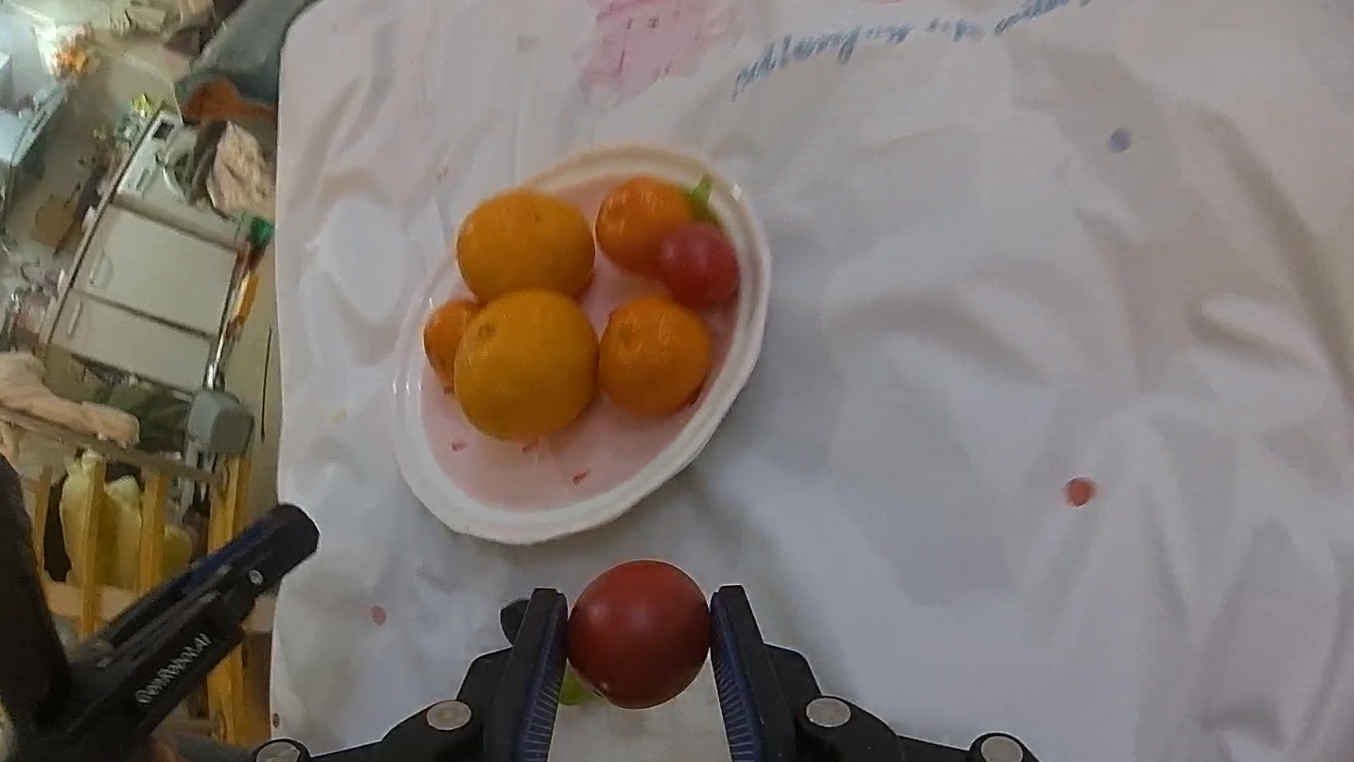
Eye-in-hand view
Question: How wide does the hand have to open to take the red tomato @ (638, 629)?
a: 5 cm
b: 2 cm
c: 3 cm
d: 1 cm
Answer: c

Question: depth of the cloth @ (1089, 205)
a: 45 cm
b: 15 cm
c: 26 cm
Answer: b

